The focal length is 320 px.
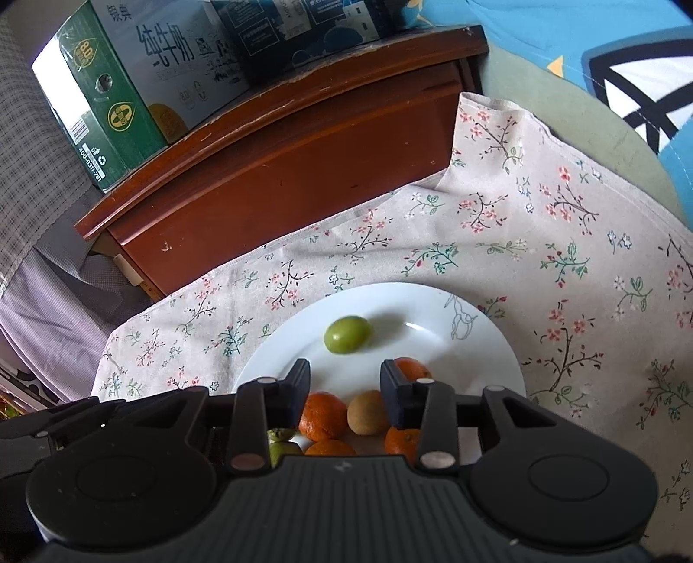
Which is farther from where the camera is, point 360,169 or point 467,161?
point 360,169

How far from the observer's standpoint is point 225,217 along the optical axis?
1.095 feet

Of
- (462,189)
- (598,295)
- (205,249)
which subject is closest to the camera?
(598,295)

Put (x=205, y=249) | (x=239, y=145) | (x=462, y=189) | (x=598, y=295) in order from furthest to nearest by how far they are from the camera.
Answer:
1. (x=205, y=249)
2. (x=462, y=189)
3. (x=239, y=145)
4. (x=598, y=295)

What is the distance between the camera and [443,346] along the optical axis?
20.4 cm

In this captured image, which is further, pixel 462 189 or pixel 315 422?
pixel 462 189

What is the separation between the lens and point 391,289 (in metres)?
0.246

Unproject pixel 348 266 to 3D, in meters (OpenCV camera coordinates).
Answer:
(0.006, -0.023, 0.291)

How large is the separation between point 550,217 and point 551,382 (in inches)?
5.39

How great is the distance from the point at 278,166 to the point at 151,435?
11.41 inches

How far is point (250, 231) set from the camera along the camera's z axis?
1.153ft

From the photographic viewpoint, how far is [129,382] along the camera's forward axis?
12.74 inches

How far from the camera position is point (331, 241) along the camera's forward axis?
341 millimetres

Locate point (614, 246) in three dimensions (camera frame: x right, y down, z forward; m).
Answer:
(0.180, -0.030, 0.155)

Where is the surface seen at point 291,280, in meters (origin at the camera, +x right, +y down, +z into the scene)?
(-0.050, -0.010, 0.314)

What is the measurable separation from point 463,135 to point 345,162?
120 millimetres

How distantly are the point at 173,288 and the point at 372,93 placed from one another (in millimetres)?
338

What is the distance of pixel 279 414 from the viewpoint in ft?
0.315

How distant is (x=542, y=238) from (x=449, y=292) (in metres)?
0.101

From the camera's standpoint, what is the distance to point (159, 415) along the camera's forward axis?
0.234 ft

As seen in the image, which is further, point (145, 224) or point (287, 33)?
point (287, 33)

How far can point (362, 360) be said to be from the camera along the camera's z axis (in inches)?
8.91

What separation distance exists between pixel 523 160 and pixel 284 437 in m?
0.283
